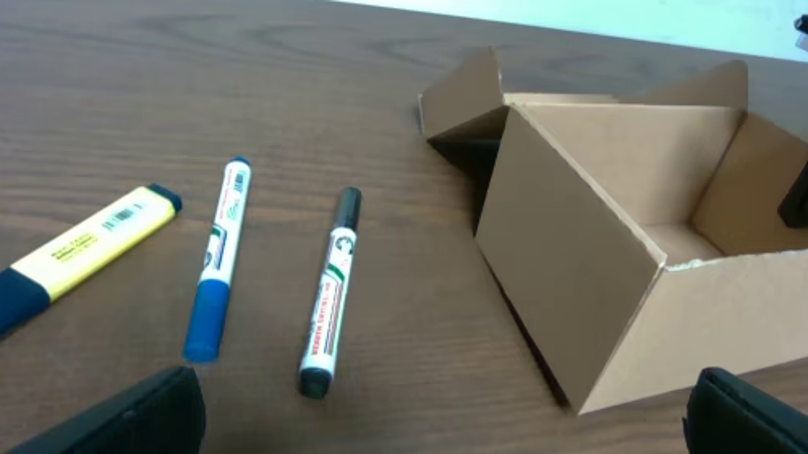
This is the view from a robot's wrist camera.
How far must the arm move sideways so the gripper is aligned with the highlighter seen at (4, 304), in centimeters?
19.0 centimeters left.
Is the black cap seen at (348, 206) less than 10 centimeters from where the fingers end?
No.
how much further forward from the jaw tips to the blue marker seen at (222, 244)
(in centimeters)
17.0 centimeters.
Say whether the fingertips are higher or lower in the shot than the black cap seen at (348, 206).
Lower.
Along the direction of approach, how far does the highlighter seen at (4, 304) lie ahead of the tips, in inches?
4.5 inches.
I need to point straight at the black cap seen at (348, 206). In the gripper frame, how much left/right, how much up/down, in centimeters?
5.6 centimeters left; 6.8 centimeters down.
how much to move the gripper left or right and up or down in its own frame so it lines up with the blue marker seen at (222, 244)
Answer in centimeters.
11.5 centimeters left; 6.6 centimeters down.
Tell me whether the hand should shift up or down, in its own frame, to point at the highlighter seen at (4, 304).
Down.
